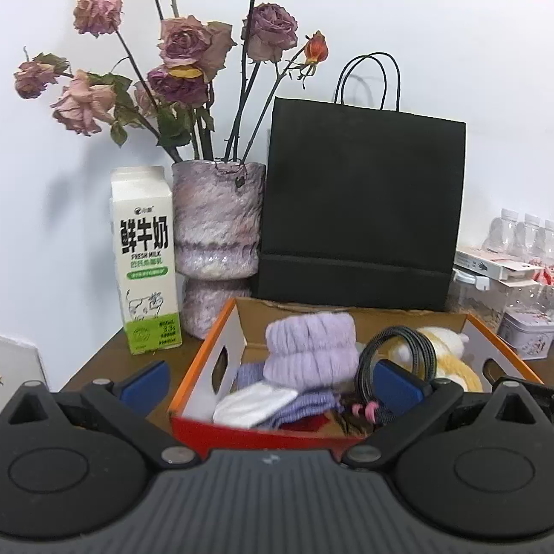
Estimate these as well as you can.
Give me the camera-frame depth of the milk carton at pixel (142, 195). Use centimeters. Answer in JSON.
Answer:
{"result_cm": 33.3}
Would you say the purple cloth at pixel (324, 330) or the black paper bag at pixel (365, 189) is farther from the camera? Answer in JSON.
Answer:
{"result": "black paper bag"}
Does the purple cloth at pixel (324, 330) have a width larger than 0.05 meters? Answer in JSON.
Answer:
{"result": false}
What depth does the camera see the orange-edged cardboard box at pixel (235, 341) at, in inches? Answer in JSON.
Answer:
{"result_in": 14.3}
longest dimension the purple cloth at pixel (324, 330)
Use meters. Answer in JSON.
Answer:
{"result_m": 0.073}
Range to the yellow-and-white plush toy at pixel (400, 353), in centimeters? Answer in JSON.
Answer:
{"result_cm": 25.4}
